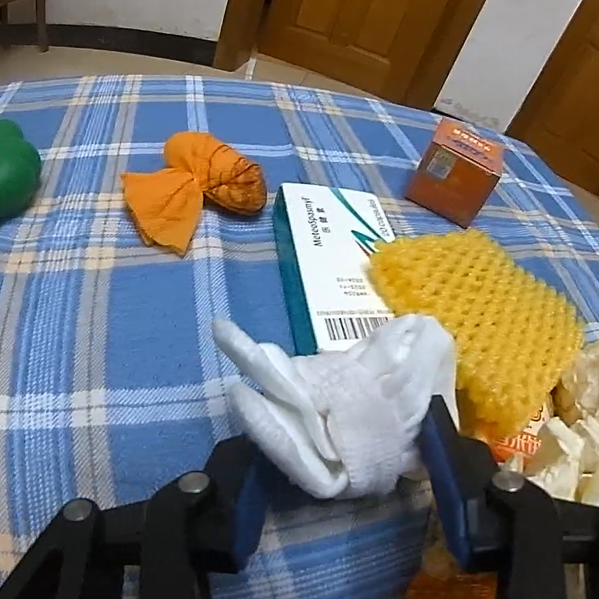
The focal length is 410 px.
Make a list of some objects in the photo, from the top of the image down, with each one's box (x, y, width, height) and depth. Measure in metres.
1. small orange box: [405, 118, 98, 110]; 0.215 m
2. orange cloth: [122, 132, 144, 124]; 0.158 m
3. yellow mesh sponge: [370, 230, 213, 205]; 0.141 m

